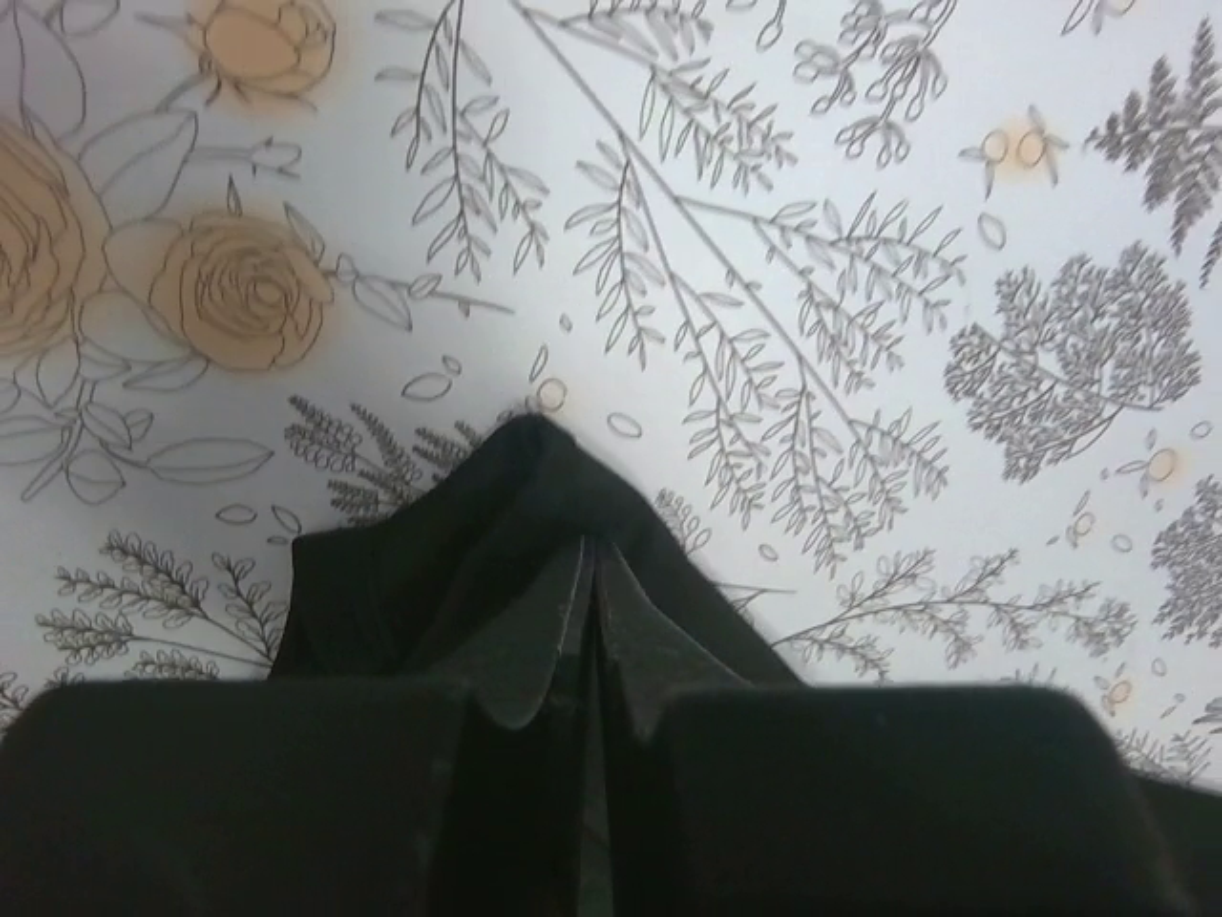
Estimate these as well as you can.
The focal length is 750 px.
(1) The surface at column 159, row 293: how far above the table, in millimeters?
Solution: 0 mm
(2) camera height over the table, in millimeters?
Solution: 139 mm
